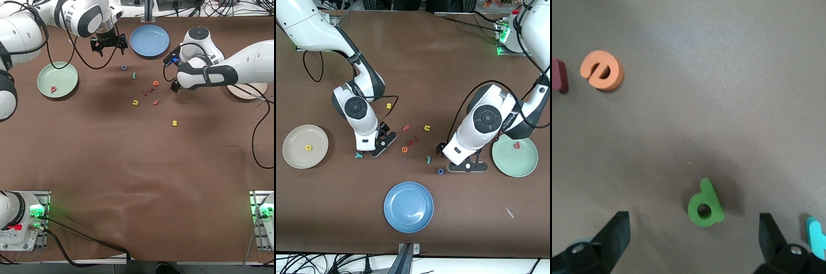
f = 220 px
In the wrist view, how should the gripper be shifted to sit in line with the green letter at x=704, y=205? A rough figure will do.
Right: 6 millimeters; up: 8 millimeters

